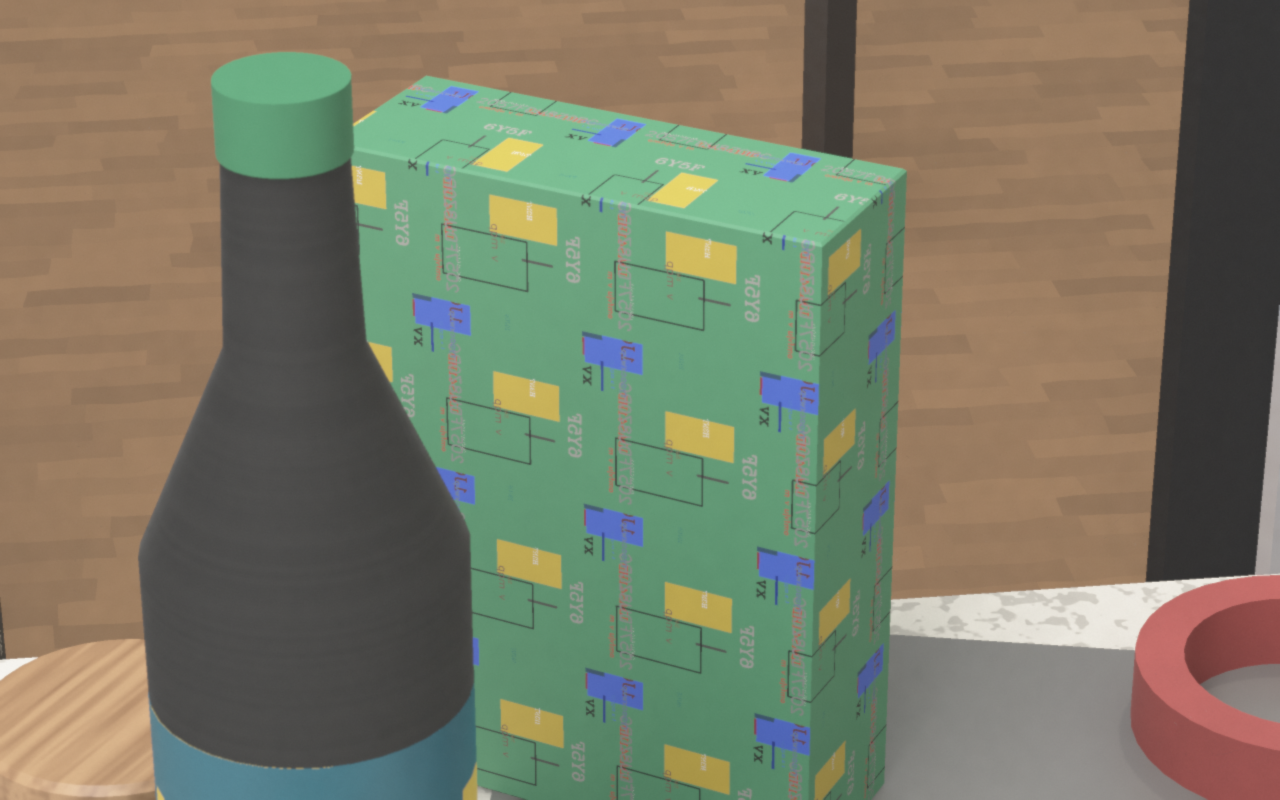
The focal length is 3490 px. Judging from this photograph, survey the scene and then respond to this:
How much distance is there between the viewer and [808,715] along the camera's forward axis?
0.977 m

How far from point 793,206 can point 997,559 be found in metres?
2.153

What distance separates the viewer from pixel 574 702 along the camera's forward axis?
1.015 meters

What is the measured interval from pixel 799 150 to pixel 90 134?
3031 mm

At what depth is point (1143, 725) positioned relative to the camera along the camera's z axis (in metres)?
1.061

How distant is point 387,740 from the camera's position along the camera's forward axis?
0.786m

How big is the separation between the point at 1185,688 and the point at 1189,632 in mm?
33

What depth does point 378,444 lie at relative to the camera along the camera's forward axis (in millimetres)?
772

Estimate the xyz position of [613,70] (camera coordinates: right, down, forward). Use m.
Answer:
(-0.031, -0.386, 4.086)

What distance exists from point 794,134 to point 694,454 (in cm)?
297.7

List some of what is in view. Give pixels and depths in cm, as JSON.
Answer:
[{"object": "bottle", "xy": [303, 502], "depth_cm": 76.5}]

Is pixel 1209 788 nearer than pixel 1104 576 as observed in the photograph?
Yes

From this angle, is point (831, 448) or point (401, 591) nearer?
point (401, 591)

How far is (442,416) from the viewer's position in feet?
3.260

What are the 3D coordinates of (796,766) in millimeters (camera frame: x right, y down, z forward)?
(44, 104, 987)

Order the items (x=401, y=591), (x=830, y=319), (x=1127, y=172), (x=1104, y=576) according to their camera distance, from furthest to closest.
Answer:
(x=1127, y=172) → (x=1104, y=576) → (x=830, y=319) → (x=401, y=591)

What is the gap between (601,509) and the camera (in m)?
0.981

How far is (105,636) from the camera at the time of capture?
115.93 inches
